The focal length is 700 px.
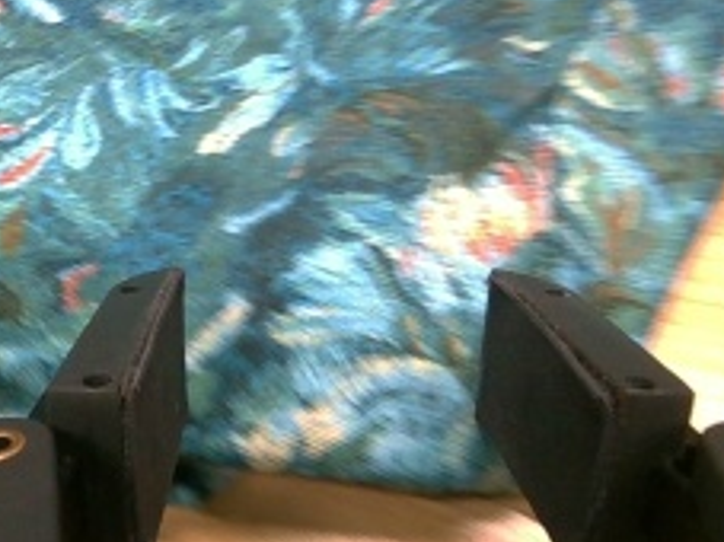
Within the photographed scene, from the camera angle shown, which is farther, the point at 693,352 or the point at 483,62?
the point at 483,62

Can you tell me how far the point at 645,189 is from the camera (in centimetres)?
15.1

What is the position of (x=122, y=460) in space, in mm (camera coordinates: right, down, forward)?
(-24, 19, 67)

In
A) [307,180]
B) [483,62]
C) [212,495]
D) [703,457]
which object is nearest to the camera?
[703,457]

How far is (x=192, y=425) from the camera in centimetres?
11.7

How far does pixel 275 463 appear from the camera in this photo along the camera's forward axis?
0.381 feet

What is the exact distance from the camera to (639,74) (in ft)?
0.539

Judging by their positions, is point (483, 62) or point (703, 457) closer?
point (703, 457)

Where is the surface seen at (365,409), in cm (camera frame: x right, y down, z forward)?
(0.0, 2.4, 12.2)

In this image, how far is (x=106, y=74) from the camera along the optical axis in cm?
16.0

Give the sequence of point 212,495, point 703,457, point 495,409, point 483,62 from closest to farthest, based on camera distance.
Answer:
point 703,457, point 495,409, point 212,495, point 483,62

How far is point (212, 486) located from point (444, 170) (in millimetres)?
79

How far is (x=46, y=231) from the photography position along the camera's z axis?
0.133 m

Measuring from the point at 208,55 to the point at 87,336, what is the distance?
0.110 meters

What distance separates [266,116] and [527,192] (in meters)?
0.060

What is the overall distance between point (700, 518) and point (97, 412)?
5.7 centimetres

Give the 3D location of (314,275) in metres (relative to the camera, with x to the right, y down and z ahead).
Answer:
(-0.009, 0.001, 0.130)

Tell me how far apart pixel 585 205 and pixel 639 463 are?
8.5 cm

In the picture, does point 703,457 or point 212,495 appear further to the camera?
point 212,495

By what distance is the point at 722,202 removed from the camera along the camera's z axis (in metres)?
0.160

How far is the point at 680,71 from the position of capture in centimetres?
16.5

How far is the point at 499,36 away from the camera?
0.173m

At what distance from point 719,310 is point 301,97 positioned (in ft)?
0.322
